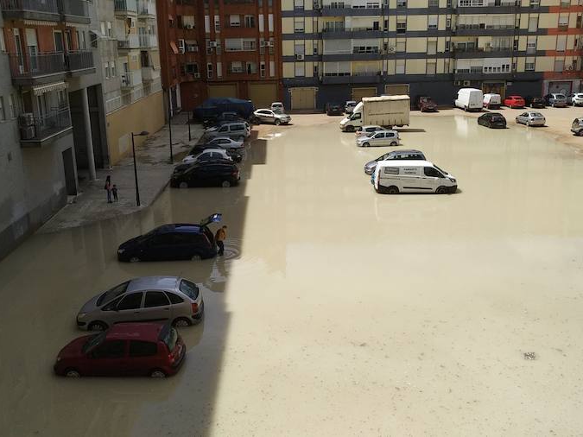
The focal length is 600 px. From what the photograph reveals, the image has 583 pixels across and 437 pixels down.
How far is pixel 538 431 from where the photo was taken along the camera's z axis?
1135cm

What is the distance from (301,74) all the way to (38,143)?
46.7 metres

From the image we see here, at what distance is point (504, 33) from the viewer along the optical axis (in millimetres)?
65590

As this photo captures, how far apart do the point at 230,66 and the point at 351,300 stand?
173 feet

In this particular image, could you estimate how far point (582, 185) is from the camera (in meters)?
30.5

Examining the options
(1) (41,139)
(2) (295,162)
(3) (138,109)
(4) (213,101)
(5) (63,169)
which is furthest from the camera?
(4) (213,101)

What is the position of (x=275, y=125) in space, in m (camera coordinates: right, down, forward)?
(-1.56, -8.81, 57.08)

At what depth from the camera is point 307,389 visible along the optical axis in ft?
42.0

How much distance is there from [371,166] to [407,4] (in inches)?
1506

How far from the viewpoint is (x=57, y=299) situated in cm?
1783

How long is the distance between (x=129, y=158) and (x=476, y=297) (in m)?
29.0

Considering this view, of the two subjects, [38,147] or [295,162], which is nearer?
[38,147]

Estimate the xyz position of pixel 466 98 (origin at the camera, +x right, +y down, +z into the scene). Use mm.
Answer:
(18285, -12570, 62870)

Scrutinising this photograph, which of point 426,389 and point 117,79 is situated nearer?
point 426,389

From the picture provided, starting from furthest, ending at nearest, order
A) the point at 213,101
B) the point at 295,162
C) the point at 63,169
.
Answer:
the point at 213,101
the point at 295,162
the point at 63,169

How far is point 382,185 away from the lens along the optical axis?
29.2 m

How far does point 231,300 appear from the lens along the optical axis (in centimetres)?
1744

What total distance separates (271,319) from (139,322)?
3.44 metres

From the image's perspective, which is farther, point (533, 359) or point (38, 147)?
point (38, 147)

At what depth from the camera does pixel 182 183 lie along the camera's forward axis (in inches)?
1257

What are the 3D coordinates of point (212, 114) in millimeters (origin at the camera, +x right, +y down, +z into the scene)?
(-7558, -9896, 57139)

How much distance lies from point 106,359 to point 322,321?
5.57 m

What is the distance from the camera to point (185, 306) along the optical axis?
1554 cm
